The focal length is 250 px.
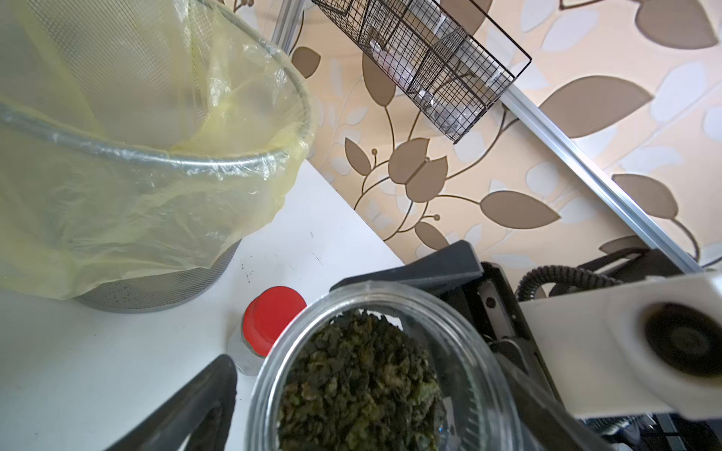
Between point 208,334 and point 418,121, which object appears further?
point 418,121

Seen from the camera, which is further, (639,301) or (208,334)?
(208,334)

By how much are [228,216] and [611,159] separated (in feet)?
2.022

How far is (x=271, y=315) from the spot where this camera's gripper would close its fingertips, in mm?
213

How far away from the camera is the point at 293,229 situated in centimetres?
53.3

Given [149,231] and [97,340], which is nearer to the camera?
[149,231]

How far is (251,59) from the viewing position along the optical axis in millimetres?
297

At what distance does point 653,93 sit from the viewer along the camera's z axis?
0.399 m

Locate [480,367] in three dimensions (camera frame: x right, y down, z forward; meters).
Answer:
(0.041, 0.045, 0.086)

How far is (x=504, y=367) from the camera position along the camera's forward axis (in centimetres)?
8.5

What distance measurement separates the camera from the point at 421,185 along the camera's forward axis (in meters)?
0.643

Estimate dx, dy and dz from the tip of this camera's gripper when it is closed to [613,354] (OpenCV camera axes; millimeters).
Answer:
(104, -1, 8)

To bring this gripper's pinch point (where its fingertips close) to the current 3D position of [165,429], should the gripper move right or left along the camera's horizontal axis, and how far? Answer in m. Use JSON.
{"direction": "left", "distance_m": 0.048}

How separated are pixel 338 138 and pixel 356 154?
2.67 inches

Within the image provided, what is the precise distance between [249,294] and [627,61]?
2.283ft

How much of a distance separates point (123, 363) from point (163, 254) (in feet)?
0.646

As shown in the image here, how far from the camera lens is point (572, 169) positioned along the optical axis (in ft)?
1.518

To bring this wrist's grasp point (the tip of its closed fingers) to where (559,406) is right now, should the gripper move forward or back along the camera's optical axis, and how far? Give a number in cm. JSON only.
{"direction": "back", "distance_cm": 2.6}

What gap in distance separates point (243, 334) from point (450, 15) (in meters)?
0.595

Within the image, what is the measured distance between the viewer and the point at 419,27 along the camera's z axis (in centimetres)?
49.3

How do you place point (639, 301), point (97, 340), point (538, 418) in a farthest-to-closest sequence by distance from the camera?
point (97, 340) → point (639, 301) → point (538, 418)

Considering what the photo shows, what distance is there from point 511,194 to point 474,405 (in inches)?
22.00

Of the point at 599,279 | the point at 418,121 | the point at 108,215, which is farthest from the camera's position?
the point at 418,121

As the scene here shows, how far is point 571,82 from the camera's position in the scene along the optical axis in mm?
438

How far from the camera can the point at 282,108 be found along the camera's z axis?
0.966 ft

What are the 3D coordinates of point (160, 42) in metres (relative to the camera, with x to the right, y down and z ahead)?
(-0.230, -0.197, 0.289)

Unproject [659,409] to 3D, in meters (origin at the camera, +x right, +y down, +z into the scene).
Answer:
(0.108, 0.062, 0.091)
